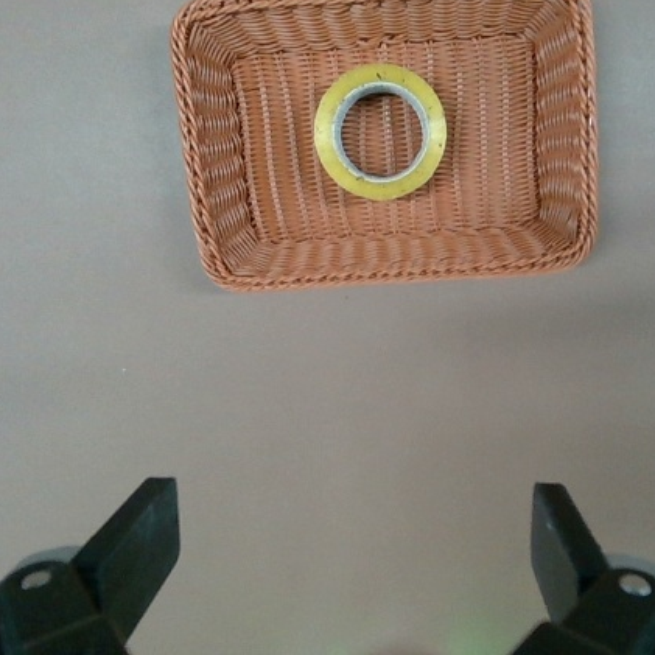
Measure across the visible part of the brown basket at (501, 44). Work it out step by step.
Physical span: about 34.6 cm
Edges: (184, 144), (595, 118)
Span in the image = sqrt((595 - 184)^2 + (144 - 118)^2) = 412 px
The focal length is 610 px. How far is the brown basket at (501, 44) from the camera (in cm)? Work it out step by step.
Depth = focal length * physical span / span in the image = 610 * 34.6 / 412 = 51.2 cm
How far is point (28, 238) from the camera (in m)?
0.587
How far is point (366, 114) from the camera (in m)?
0.559
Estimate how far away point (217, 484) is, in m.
0.637
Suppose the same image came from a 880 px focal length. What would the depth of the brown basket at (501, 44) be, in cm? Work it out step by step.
Depth = focal length * physical span / span in the image = 880 * 34.6 / 412 = 73.9 cm
